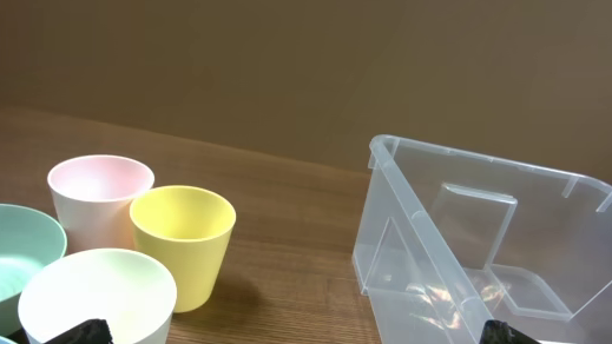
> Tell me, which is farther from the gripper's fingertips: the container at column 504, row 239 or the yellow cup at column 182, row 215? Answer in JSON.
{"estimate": "container"}
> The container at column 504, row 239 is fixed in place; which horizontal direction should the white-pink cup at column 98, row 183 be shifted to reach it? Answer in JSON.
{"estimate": "right"}
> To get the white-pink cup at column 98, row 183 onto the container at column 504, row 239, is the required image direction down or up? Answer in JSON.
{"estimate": "down"}
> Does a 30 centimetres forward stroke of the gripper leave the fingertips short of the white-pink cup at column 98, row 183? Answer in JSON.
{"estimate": false}
